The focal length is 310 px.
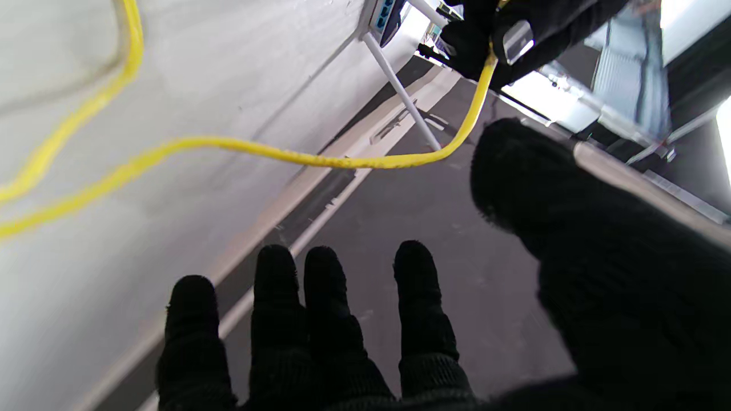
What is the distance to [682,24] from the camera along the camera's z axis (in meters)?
3.393

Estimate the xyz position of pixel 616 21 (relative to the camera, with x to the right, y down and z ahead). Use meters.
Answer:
(1.589, -1.152, 1.907)

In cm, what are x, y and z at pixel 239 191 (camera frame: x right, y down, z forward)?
(-15.0, -1.9, 38.5)

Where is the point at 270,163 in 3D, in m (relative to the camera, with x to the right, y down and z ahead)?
(-0.122, -0.059, 0.425)

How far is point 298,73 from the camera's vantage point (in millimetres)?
339

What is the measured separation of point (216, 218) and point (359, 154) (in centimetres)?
36.3

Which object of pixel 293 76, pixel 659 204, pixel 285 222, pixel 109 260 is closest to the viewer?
pixel 109 260

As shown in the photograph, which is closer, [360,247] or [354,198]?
[360,247]

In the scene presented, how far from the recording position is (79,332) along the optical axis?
0.261 m

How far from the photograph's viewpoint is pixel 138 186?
0.223 metres

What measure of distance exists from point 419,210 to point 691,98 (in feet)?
16.453

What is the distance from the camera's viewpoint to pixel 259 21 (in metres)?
0.236

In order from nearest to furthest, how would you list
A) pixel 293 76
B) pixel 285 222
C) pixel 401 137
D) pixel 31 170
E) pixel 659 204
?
pixel 31 170, pixel 293 76, pixel 285 222, pixel 401 137, pixel 659 204

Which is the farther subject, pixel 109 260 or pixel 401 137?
pixel 401 137

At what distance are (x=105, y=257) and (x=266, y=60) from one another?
8.07 inches

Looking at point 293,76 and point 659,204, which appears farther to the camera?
point 659,204

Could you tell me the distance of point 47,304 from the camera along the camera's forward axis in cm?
21.0

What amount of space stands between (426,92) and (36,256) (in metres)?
0.900

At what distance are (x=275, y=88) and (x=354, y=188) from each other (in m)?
0.323

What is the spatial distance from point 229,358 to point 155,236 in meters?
0.234

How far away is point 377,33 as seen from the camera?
1.419ft

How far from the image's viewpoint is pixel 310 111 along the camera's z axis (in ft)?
1.441

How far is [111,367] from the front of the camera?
1.188 feet
